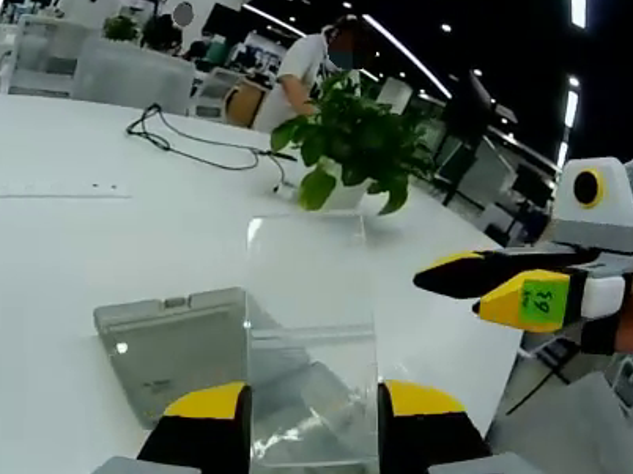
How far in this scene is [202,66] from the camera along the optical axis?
3.158 metres

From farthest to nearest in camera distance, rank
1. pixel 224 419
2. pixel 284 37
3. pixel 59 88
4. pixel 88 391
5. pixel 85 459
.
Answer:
pixel 284 37 > pixel 59 88 > pixel 88 391 > pixel 85 459 > pixel 224 419

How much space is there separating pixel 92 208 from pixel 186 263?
164 mm

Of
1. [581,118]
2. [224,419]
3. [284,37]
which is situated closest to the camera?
[224,419]

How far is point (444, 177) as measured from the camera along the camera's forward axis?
6.329 ft

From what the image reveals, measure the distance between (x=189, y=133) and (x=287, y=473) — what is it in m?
0.897

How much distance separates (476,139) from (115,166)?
1862mm

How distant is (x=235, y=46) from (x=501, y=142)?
457.6cm

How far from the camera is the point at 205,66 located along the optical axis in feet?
10.390

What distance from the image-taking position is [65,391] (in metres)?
0.173

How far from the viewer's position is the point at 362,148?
2.063 feet

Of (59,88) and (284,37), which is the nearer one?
(59,88)

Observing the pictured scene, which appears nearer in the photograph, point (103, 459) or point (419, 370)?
point (103, 459)

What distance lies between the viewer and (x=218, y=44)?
3.159 metres

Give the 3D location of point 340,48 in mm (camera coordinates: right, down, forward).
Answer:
(126, -955, 1481)

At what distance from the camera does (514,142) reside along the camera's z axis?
4951mm

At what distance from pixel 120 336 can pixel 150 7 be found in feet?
21.079

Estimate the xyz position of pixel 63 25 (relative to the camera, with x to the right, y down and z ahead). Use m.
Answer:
(-1.100, -0.929, 0.902)

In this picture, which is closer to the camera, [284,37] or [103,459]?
[103,459]

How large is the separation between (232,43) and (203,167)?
3.384 meters

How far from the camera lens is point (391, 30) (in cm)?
438.9

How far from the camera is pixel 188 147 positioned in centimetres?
75.7

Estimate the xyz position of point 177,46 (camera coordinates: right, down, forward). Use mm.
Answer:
(-1655, -2284, 3238)
